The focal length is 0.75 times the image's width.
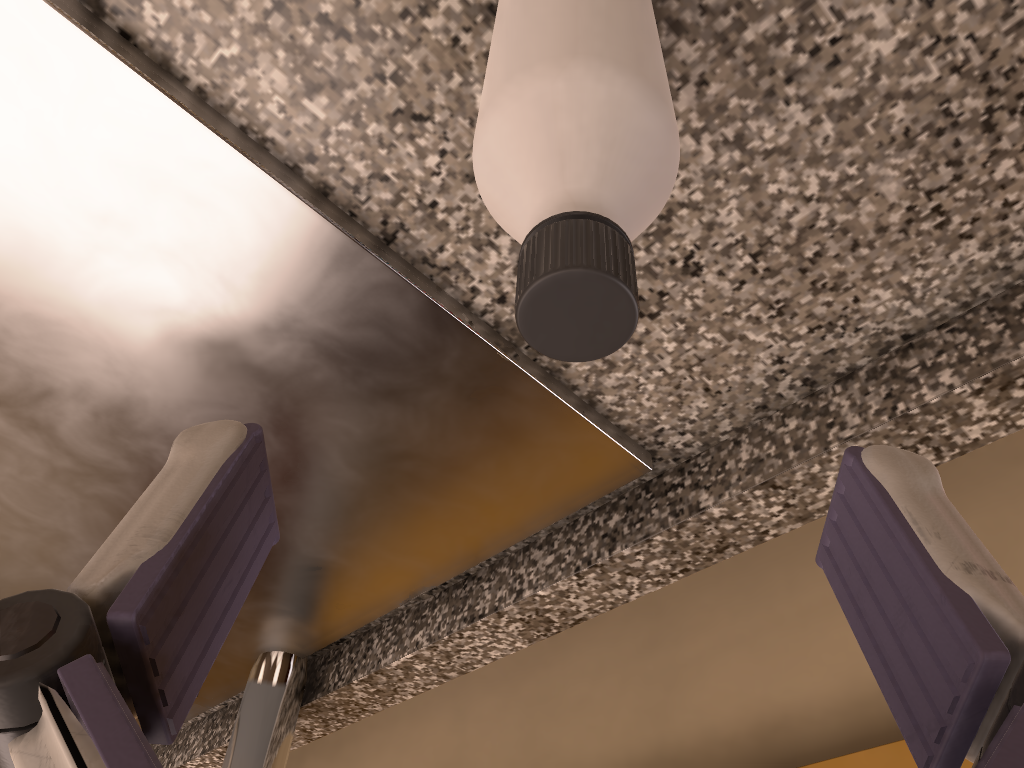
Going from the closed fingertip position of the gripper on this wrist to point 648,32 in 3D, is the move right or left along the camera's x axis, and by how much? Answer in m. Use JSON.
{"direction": "right", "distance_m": 0.042}

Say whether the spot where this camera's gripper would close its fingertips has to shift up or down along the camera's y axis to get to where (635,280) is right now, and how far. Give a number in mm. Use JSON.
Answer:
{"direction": "up", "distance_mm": 45}

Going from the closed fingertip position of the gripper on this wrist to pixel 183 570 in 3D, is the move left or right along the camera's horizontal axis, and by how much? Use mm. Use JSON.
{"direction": "left", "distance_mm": 50}

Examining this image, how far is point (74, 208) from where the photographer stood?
0.423 metres

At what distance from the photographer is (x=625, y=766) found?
3.636ft

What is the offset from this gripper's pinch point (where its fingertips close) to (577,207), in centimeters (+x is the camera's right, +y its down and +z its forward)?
(1.2, -6.7, 7.7)

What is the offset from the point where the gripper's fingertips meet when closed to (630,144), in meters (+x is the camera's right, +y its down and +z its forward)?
(0.028, -0.088, 0.090)

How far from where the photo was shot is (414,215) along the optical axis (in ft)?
1.425

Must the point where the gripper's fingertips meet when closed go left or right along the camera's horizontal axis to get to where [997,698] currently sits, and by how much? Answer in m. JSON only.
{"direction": "right", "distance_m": 0.055}

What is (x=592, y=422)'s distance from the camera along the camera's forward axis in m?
0.524

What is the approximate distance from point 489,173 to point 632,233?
1.91 inches

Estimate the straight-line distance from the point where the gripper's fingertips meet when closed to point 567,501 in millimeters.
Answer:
454

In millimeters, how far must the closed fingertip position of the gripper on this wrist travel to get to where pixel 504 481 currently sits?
438

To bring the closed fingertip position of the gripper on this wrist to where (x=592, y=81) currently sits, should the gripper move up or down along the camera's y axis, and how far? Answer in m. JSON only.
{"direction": "up", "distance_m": 0.107}

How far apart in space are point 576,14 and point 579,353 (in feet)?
0.406

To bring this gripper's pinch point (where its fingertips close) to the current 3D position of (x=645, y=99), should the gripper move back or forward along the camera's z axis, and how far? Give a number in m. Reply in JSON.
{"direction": "forward", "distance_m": 0.096}

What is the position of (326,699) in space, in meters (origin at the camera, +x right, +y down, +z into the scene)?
(-0.181, 0.307, 0.757)

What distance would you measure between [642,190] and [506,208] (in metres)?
0.041

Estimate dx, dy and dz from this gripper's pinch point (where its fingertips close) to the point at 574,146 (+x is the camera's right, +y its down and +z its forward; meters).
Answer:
(0.011, -0.086, 0.085)

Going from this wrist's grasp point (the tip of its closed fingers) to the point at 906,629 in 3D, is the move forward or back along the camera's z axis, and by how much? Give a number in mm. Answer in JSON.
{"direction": "back", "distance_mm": 30}
